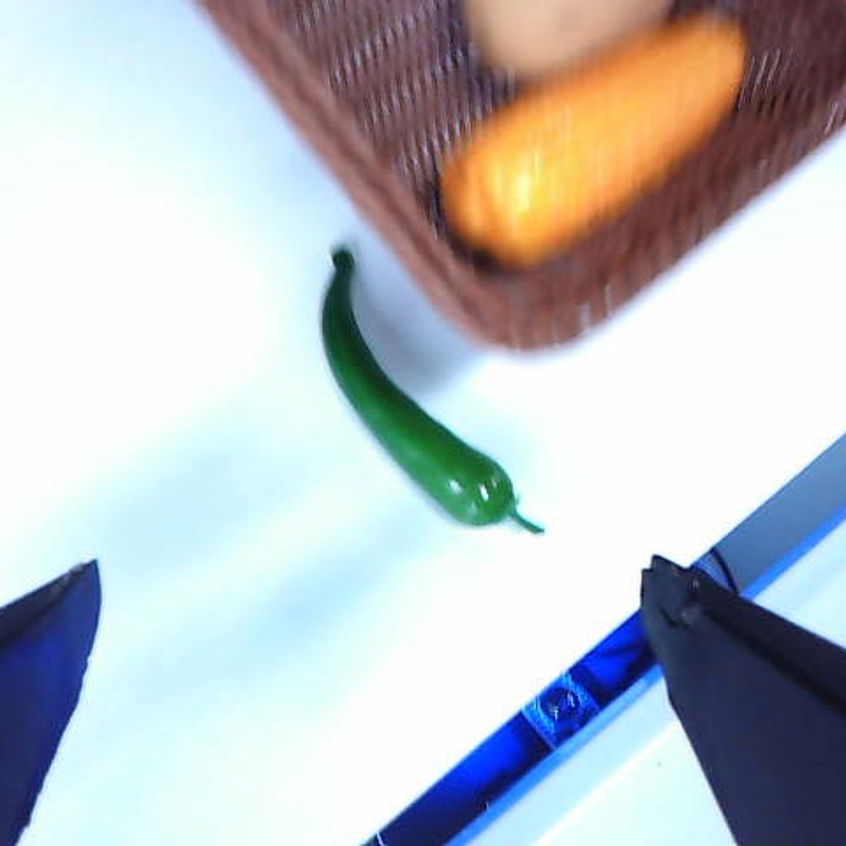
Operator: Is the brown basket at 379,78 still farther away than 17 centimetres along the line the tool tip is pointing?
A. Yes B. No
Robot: A. Yes
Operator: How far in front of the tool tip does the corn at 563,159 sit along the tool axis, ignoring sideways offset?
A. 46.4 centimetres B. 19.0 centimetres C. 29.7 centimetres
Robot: B. 19.0 centimetres
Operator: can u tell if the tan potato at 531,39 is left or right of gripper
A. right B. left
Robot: A. right
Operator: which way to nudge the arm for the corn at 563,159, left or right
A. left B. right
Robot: B. right
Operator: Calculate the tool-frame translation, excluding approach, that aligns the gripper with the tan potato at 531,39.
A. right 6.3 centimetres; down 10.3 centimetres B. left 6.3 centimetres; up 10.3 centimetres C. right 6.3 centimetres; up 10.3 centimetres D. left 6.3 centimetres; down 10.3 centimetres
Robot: C. right 6.3 centimetres; up 10.3 centimetres
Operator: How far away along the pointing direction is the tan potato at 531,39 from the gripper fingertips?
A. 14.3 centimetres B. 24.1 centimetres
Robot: B. 24.1 centimetres
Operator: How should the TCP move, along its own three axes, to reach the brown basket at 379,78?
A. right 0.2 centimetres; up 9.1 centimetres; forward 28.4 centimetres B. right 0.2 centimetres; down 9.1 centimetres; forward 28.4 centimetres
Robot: A. right 0.2 centimetres; up 9.1 centimetres; forward 28.4 centimetres
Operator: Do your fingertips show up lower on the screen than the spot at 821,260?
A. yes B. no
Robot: A. yes
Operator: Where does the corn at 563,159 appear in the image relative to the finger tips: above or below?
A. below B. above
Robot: B. above
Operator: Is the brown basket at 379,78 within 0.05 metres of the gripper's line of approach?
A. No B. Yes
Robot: A. No
